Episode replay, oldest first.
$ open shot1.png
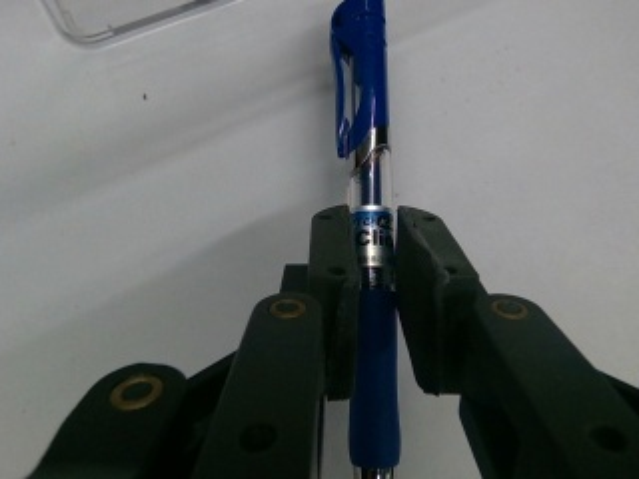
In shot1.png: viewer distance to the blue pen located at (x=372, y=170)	0.100 m
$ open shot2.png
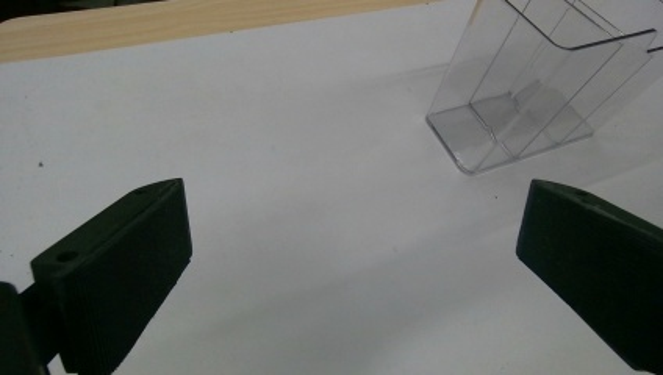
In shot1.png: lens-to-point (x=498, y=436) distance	0.064 m
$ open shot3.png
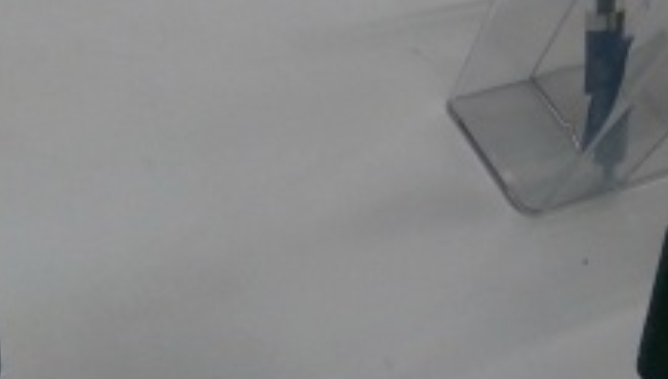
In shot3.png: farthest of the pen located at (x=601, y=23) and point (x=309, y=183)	point (x=309, y=183)
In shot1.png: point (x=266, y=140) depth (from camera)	0.131 m
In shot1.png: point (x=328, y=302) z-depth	0.078 m
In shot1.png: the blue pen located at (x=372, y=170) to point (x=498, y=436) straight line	0.060 m
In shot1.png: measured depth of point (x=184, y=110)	0.129 m
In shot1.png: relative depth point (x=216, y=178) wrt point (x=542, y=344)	0.063 m
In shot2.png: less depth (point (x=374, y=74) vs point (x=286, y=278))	point (x=286, y=278)
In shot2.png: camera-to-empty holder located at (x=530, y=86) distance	0.167 m
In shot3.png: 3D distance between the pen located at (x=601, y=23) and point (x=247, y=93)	0.124 m
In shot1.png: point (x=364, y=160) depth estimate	0.101 m
